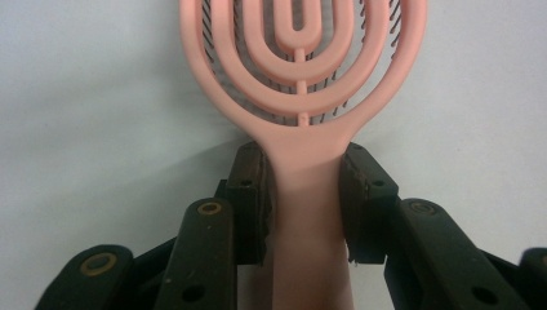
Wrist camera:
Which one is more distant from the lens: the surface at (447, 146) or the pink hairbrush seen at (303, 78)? the surface at (447, 146)
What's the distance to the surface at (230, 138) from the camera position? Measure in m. 0.111 metres
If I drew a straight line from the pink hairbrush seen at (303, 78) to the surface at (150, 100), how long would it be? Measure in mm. 63 millimetres
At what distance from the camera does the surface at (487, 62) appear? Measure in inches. 5.2 inches
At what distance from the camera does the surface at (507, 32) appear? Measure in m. 0.137 metres
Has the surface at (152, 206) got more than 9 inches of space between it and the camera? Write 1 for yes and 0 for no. 0
